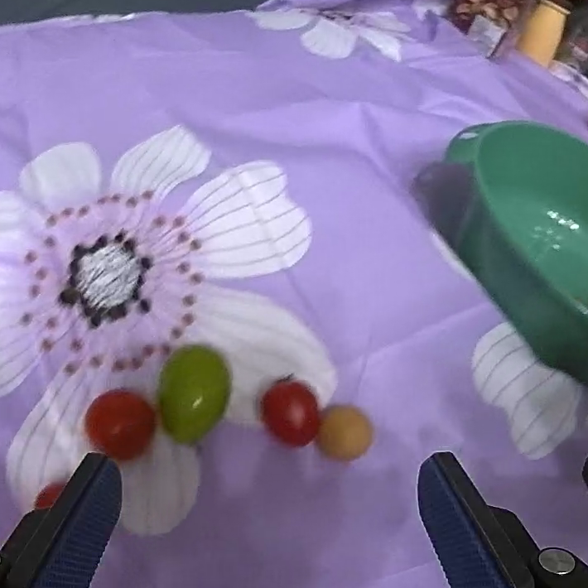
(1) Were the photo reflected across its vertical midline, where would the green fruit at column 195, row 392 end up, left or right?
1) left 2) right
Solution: 2)
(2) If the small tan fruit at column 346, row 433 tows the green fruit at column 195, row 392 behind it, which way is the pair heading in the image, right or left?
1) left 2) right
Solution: 2)
